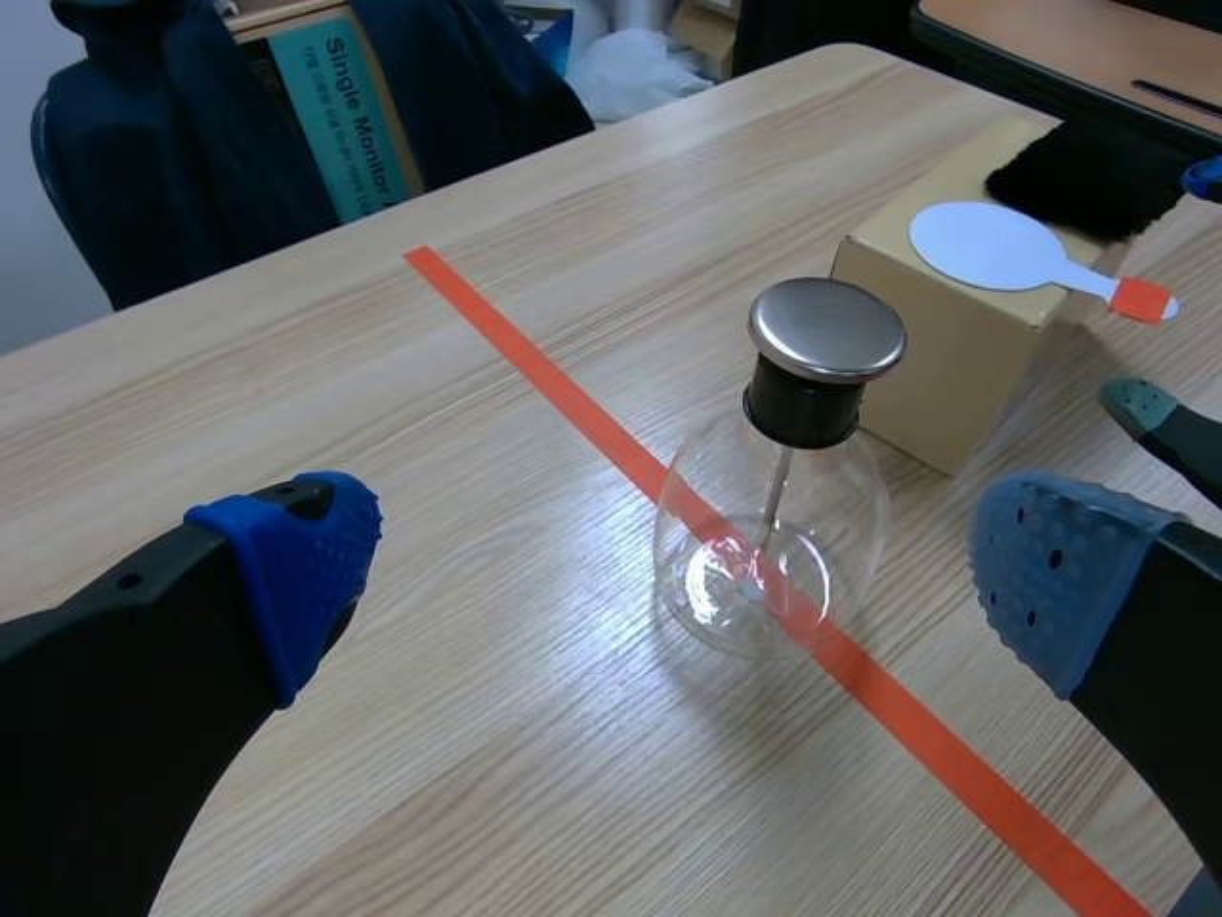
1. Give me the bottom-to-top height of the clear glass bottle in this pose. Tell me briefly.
I'd say 6.0 inches.
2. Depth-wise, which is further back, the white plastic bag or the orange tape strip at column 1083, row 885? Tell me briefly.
The white plastic bag is the farther one.
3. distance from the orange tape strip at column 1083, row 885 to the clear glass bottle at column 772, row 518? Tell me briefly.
Roughly 6.8 inches.
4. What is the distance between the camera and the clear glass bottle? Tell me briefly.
About 11.0 inches.
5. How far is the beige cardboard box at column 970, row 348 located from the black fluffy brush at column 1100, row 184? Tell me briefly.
Estimated: 4.2 inches.
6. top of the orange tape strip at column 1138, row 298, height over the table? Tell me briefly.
It reaches 4.1 inches.
